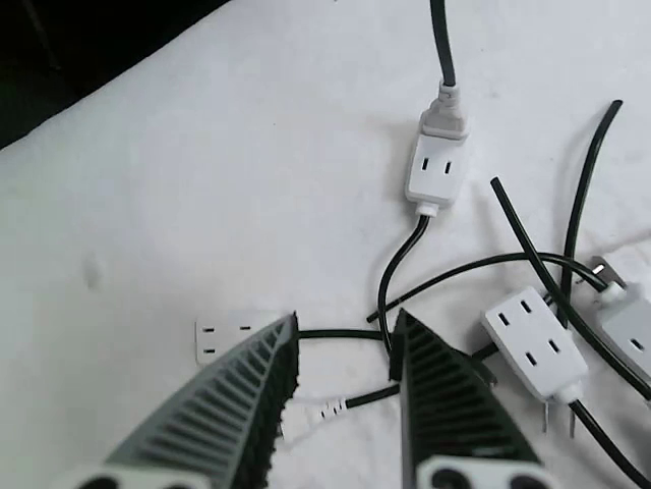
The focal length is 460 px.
What gripper opening do I need for the white plug at (523, 326), in centimetres? Digits only.
=> 3.0
Tell me how far into the scene the white plug at (523, 326) sits, measured from the camera. I need it in centimetres. Digits only.
=> 22.1
